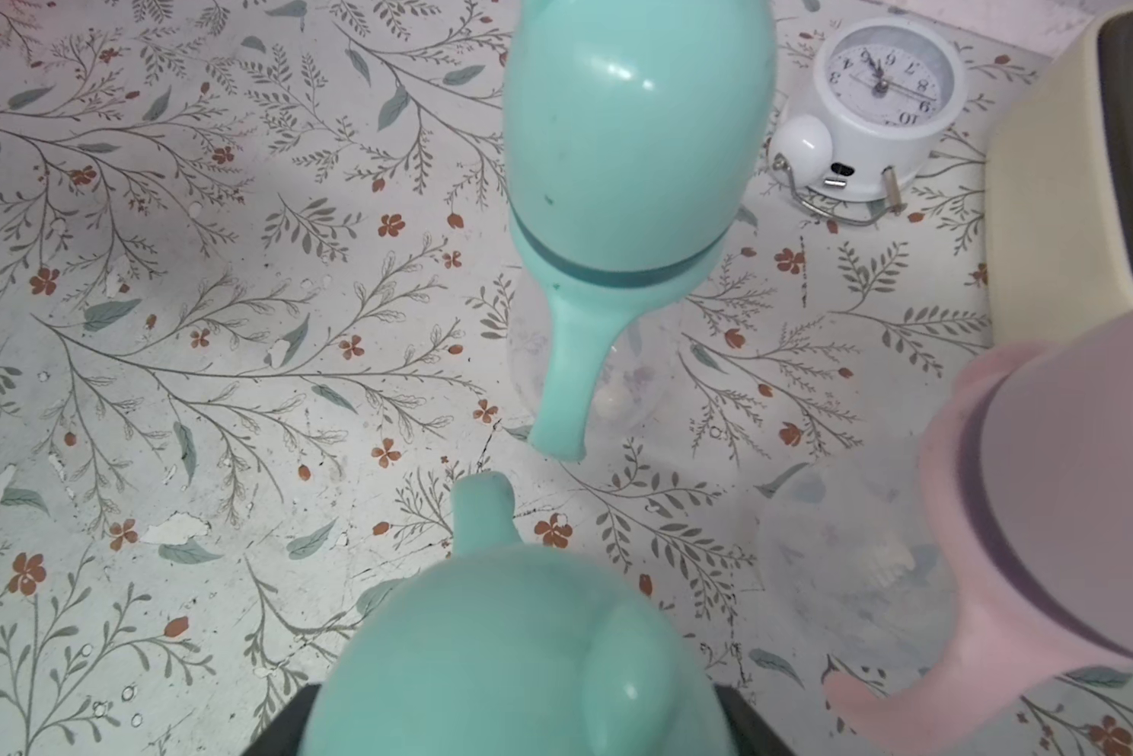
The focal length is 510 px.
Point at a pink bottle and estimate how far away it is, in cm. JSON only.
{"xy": [1084, 467], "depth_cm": 10.2}
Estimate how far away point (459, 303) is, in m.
0.294
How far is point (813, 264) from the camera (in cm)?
29.6
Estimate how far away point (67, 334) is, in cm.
29.3
